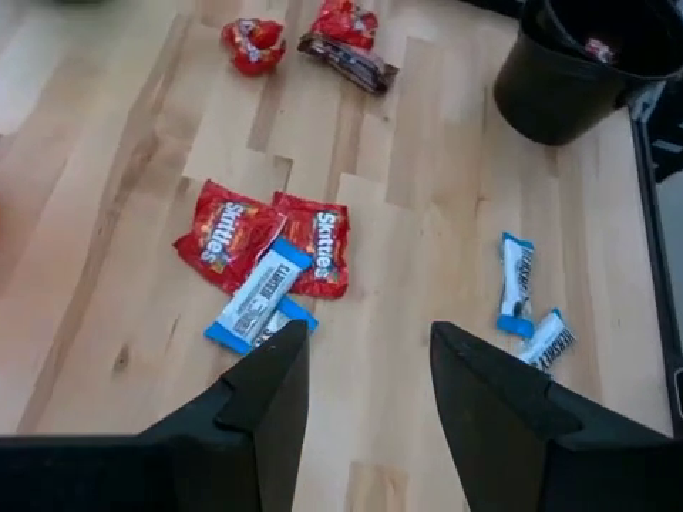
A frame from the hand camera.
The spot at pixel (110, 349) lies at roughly twelve inches from the camera.
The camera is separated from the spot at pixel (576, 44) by fifteen inches.
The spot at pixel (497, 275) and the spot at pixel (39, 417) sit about fourteen inches from each other.
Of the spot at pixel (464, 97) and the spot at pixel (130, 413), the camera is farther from the spot at pixel (464, 97).
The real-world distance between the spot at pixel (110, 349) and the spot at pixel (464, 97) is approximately sixteen inches.
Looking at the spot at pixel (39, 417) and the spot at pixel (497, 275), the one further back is the spot at pixel (497, 275).
